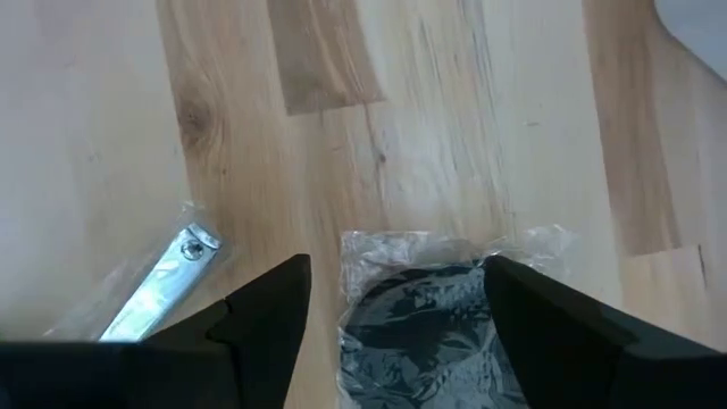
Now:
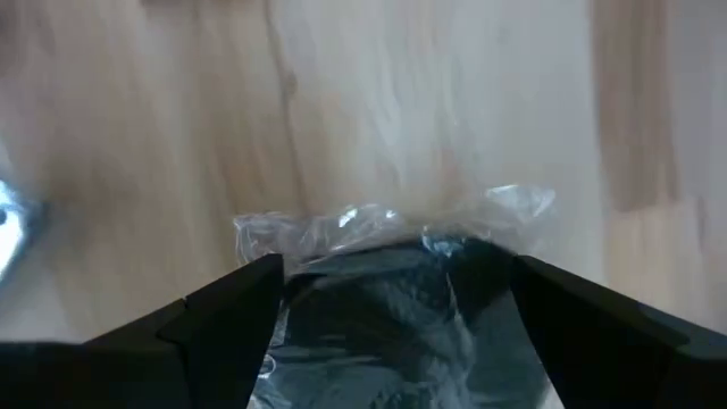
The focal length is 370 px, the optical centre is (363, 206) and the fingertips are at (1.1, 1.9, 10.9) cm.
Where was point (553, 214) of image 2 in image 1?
[577, 250]
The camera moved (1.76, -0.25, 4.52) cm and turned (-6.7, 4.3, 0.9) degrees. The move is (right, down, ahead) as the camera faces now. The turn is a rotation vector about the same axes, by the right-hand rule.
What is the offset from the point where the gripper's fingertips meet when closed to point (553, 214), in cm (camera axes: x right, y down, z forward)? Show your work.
In image 1: (577, 250)
Lens distortion: small, but the parallax is too slight for a reliable depth
Depth ~ 12.9 cm
Right of the camera = (x - centre x) * depth / focal length = (553 - 363) * 12.9 / 370 = 6.6 cm
Down from the camera = (y - centre y) * depth / focal length = (214 - 206) * 12.9 / 370 = 0.3 cm
Offset = (right, down, depth) - fingertips = (6.6, 0.3, 12.9) - (1.1, 1.9, 10.9) = (5.5, -1.6, 2.0) cm
Between the fingers? no
